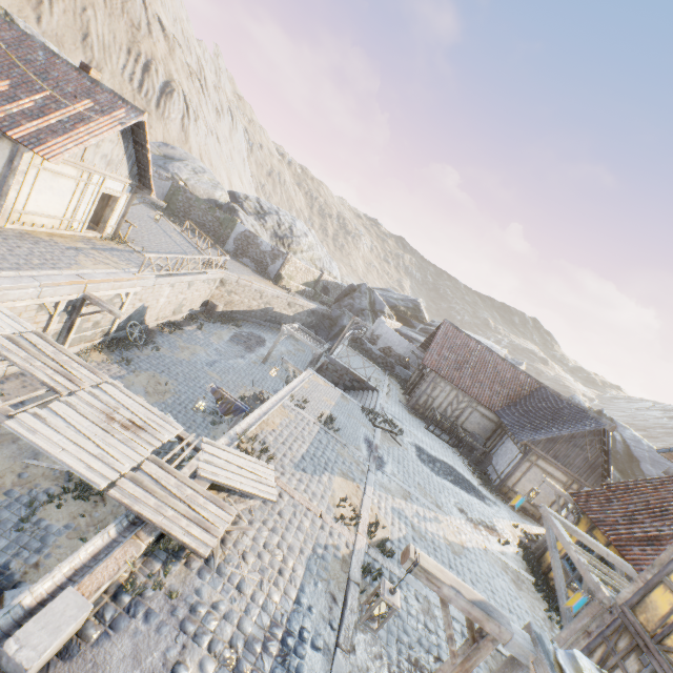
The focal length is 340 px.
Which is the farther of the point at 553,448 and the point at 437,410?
the point at 437,410

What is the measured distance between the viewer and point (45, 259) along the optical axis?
1161 centimetres

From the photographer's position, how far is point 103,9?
48.0 metres

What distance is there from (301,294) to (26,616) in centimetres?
3294

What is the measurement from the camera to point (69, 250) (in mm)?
13250

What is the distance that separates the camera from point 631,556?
9688 mm

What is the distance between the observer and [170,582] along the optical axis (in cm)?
525

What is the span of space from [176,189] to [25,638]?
114 feet

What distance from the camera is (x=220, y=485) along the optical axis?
24.5 ft

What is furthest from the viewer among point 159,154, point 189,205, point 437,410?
point 159,154

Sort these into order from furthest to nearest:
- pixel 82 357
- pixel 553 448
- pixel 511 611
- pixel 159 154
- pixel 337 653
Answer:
1. pixel 159 154
2. pixel 553 448
3. pixel 82 357
4. pixel 511 611
5. pixel 337 653

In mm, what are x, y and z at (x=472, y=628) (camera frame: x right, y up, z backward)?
(1718, -3682, -4246)

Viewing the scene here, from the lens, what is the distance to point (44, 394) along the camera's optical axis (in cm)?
1093

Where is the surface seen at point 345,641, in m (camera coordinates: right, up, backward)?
(0.16, -5.41, -5.96)

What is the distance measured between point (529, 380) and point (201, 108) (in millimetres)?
71578

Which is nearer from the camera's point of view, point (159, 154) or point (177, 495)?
point (177, 495)

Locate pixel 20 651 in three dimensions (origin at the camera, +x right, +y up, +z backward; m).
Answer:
(-3.30, -3.29, -3.51)

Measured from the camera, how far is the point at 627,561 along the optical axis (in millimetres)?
9617

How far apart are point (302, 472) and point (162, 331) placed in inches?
527

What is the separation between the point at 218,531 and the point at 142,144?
624 inches

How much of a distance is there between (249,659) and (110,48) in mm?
68512

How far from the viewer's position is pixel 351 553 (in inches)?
314

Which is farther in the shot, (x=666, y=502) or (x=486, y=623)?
(x=666, y=502)
